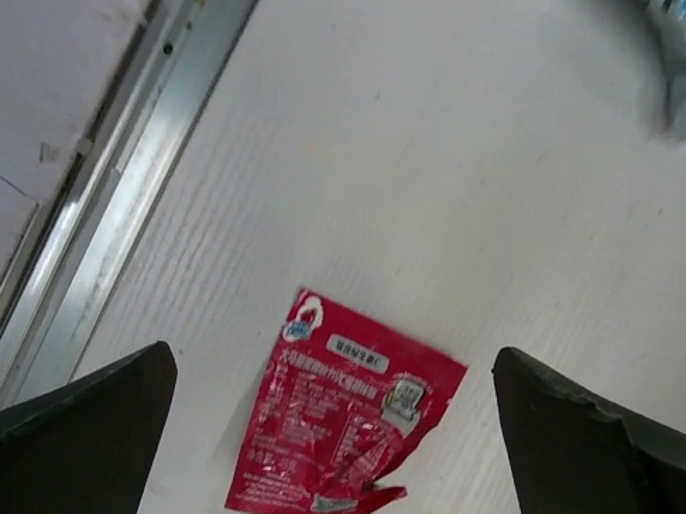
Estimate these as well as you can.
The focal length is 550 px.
Question: Find the depth of point 275,140.
Answer: 26.8 centimeters

Question: Estimate how far from the lens point 606,55 is.
Answer: 27.7 centimeters

Question: Tell me the distance from the viewpoint to point 611,342.
Answer: 27.6 centimeters

Question: What's the range from the camera to point 223,335?
Answer: 26.5 centimeters

Question: Going by depth from the camera, is point 493,479 the nearer one relative to point 30,492? Answer yes or no.
Answer: No

Question: What depth would a depth sensor at the camera report for point 0,130?
Answer: 25.8 centimeters

